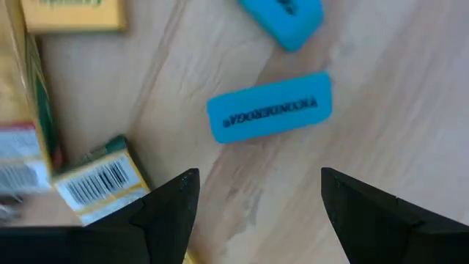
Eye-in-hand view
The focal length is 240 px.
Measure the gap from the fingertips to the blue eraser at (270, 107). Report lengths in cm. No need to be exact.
3 cm

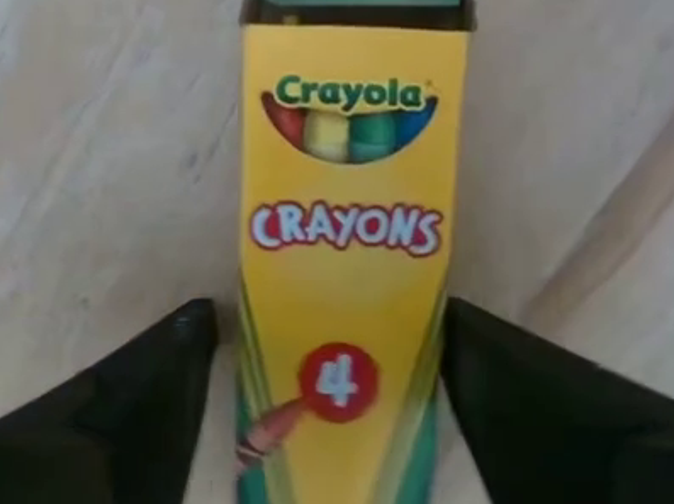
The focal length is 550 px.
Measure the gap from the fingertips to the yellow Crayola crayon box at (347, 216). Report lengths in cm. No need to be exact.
3 cm

